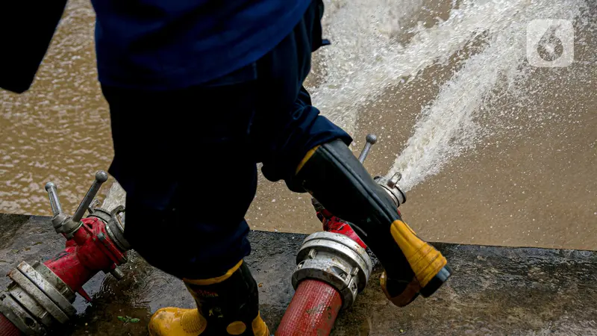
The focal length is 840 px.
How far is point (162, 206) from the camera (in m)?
1.302
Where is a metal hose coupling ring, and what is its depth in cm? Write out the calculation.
Position in the image: (333, 264)
Edges: (300, 249), (368, 279)
Size in the image = √((368 - 300)² + (279 - 249)²) = 74 px
Physical size ≈ 13.9 cm
Distance = focal length · physical size / size in the image = 840 · 13.9 / 74 = 157.8 cm
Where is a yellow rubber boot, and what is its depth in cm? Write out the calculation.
Position in the image: (373, 221)
Edges: (312, 149), (433, 291)
Size in the image = √((433 - 312)² + (291 - 149)²) = 187 px
Physical size ≈ 30.6 cm
Distance = focal length · physical size / size in the image = 840 · 30.6 / 187 = 137.5 cm
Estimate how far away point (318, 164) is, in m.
1.376
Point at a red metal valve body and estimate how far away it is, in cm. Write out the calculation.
Position in the image: (86, 255)
Edges: (62, 280), (107, 234)
Size in the image = √((107 - 62)² + (280 - 234)²) = 64 px
Physical size ≈ 12.3 cm
Distance = focal length · physical size / size in the image = 840 · 12.3 / 64 = 161.4 cm
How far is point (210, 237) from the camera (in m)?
1.384
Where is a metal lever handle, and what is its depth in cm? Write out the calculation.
Position in the image: (89, 196)
Edges: (74, 222), (104, 172)
Size in the image = √((104 - 74)² + (222 - 172)²) = 58 px
Physical size ≈ 10.9 cm
Distance = focal length · physical size / size in the image = 840 · 10.9 / 58 = 157.9 cm
